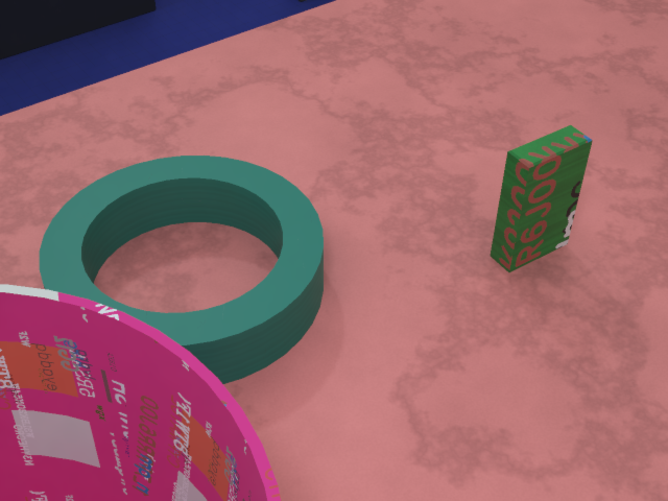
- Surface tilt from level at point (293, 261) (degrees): 0 degrees
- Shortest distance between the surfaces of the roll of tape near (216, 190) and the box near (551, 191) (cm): 7 cm
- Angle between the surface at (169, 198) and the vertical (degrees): 0 degrees
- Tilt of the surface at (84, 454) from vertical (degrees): 9 degrees
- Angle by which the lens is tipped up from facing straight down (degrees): 47 degrees
